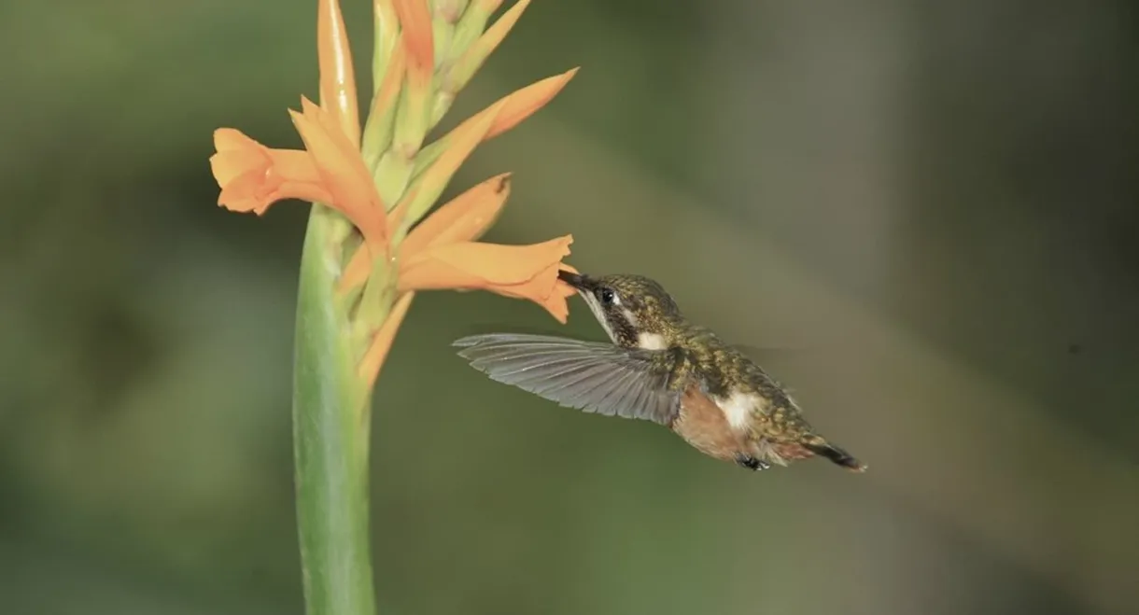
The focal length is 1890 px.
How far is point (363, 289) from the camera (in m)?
0.283
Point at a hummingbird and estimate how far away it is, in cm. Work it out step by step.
Position in the image: (657, 376)
Edges: (462, 339), (863, 465)
Apparent size = √((863 − 462)² + (465 − 339)²) = 420 px
True size ≈ 8.0 cm
Depth = focal length × true size / apparent size = 1890 × 8.0 / 420 = 36.0 cm
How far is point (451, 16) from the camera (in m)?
0.284
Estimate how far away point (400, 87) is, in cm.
28.2
